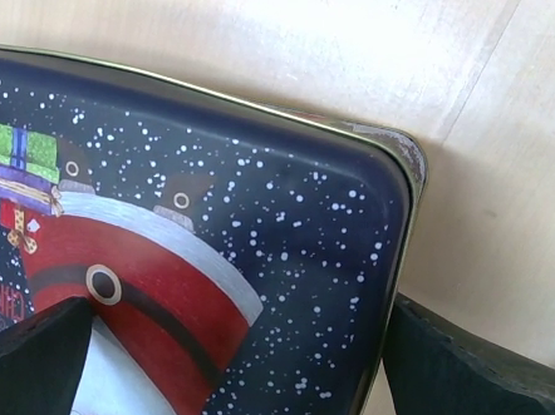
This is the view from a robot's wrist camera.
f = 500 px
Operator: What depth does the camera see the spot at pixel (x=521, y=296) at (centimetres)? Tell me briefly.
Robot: Along the camera's viewing axis, the spot at pixel (x=521, y=296) is 15.2 centimetres out.
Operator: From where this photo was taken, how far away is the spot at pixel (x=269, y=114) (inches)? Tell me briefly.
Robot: The camera is separated from the spot at pixel (x=269, y=114) by 4.8 inches.
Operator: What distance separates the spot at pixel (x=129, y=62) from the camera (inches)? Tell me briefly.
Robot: Along the camera's viewing axis, the spot at pixel (x=129, y=62) is 7.9 inches out.
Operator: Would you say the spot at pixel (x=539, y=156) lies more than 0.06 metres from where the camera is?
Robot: Yep.
